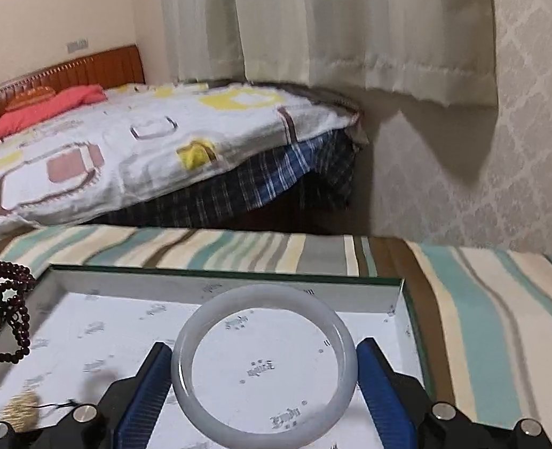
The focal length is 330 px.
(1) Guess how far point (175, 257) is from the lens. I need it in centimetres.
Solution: 32 centimetres, roughly.
